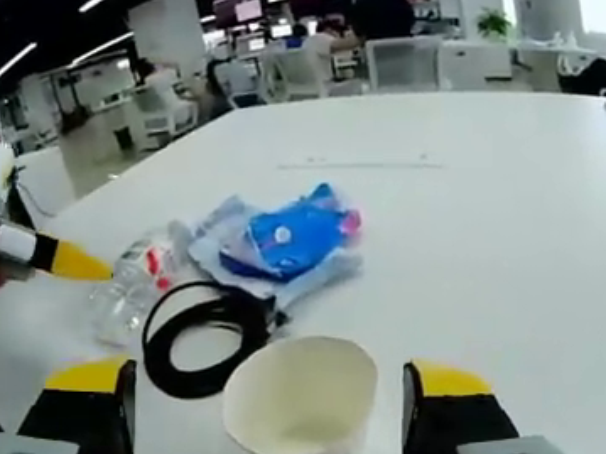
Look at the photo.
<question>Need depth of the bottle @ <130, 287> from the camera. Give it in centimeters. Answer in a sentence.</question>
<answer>Measured from the camera, the bottle @ <130, 287> is 31.2 centimetres away.</answer>
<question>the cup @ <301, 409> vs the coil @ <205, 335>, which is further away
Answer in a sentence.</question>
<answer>Checking the cup @ <301, 409> against the coil @ <205, 335>, the farther from the camera turns out to be the coil.</answer>
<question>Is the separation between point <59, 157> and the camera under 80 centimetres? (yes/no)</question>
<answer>no</answer>
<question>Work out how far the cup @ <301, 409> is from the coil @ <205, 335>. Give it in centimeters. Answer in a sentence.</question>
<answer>The cup @ <301, 409> and the coil @ <205, 335> sit about 13.4 centimetres from each other.</answer>
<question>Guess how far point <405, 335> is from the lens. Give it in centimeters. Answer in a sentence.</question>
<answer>Relative to the camera, point <405, 335> sits at a depth of 26.4 centimetres.</answer>
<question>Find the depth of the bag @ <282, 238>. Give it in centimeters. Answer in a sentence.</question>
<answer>The depth at the bag @ <282, 238> is 36.8 centimetres.</answer>
